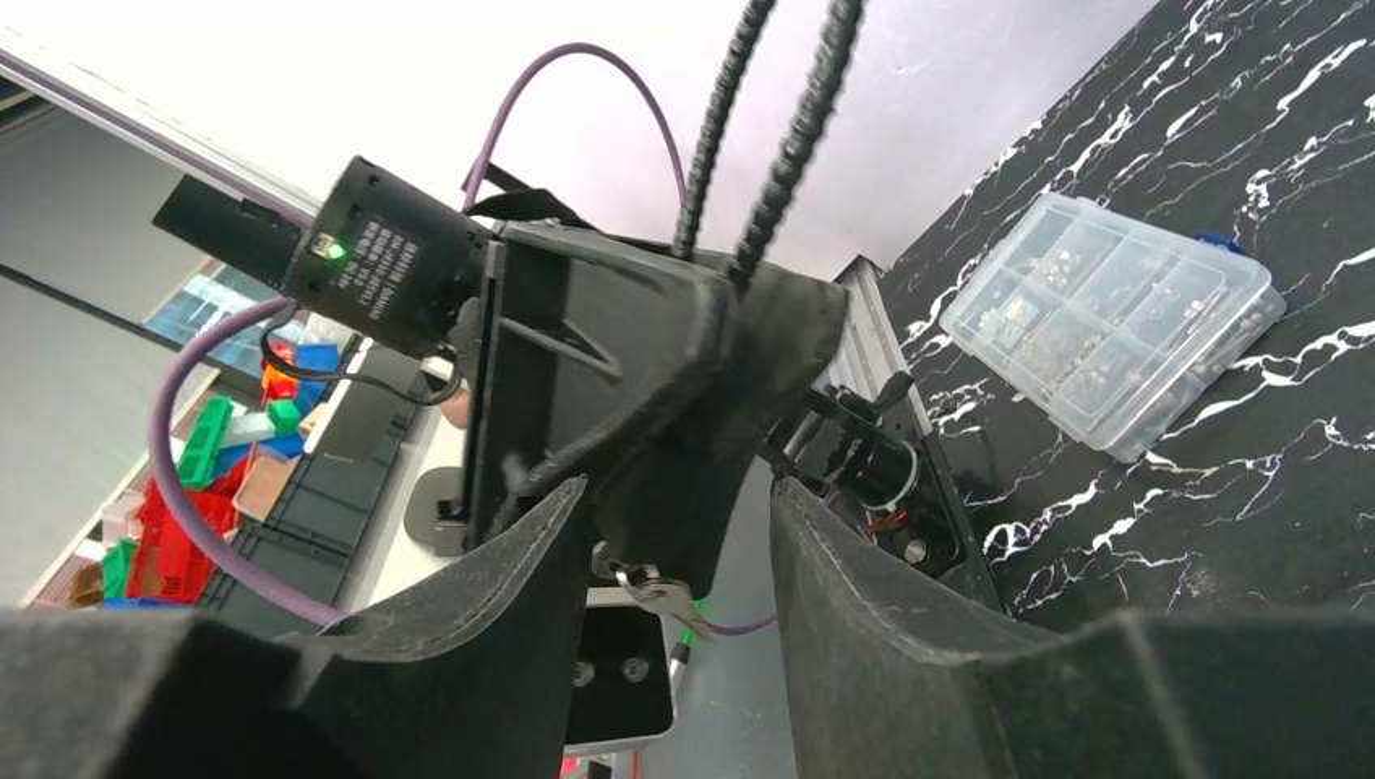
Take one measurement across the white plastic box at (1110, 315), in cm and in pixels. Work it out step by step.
True size ≈ 13.3 cm
Edges: (1037, 405), (1175, 235)
Apparent size = √((1175 − 1037)² + (405 − 235)²) = 219 px
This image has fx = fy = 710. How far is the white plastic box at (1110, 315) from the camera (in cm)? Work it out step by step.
Distance from the camera = focal length × true size ÷ apparent size = 710 × 13.3 ÷ 219 = 43.1 cm
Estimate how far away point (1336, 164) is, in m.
0.42
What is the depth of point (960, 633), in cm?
6.7
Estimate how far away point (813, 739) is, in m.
0.10
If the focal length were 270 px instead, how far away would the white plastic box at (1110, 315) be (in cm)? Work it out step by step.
Distance from the camera = focal length × true size ÷ apparent size = 270 × 13.3 ÷ 219 = 16.4 cm
